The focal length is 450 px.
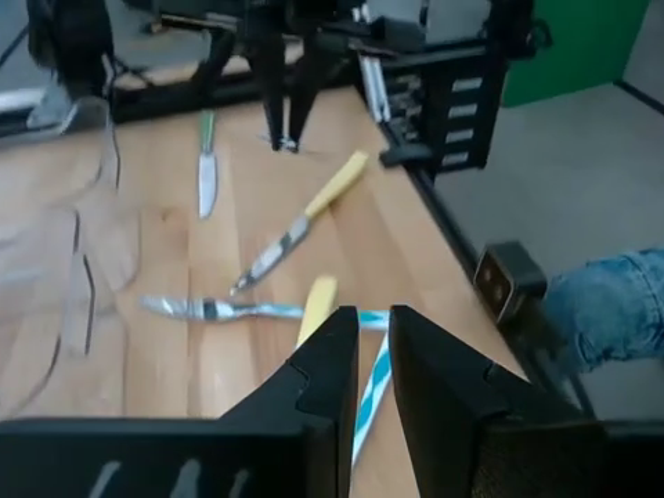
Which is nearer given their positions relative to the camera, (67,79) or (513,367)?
(513,367)

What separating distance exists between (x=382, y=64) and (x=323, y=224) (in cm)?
32.1

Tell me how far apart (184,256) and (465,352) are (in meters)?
0.376

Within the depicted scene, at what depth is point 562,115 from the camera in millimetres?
2045

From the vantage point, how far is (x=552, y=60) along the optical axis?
2.020m

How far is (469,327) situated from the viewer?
33.7 cm

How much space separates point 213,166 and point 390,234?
0.233 m

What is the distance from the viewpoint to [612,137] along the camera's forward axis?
73.96 inches

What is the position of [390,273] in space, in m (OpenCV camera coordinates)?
(0.050, 0.021, 0.383)

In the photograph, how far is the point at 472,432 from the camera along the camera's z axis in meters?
0.061

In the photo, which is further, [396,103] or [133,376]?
[396,103]

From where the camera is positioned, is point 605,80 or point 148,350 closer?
point 148,350

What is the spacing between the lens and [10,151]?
1.956 ft

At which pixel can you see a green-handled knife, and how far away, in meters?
(206, 166), 0.522 meters

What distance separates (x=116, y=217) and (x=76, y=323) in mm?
138

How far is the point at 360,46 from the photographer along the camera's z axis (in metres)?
0.309

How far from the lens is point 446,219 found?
1.414 feet

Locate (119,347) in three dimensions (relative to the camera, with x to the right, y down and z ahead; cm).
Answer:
(-16.4, 7.6, 34.4)
